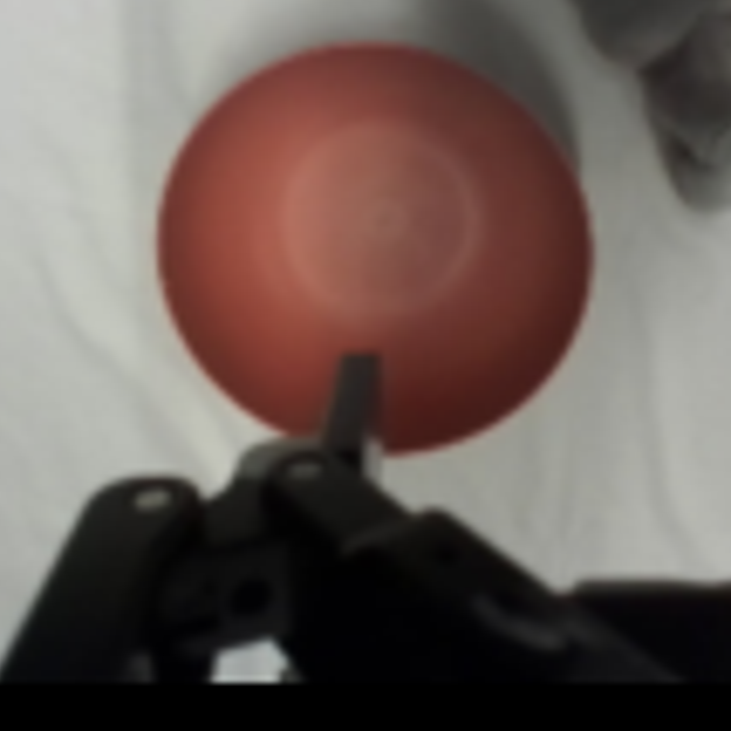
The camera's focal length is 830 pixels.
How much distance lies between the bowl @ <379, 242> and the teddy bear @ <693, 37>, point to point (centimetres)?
16.8cm.
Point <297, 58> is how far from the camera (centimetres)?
31.2cm.
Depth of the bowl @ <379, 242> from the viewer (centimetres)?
39.2cm.
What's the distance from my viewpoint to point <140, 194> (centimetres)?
39.6cm.
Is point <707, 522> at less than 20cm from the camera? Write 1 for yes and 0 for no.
0
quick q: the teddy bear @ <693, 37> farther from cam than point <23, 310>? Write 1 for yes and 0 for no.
0
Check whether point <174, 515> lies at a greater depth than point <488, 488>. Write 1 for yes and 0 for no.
0
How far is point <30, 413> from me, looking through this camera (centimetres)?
45.4cm.
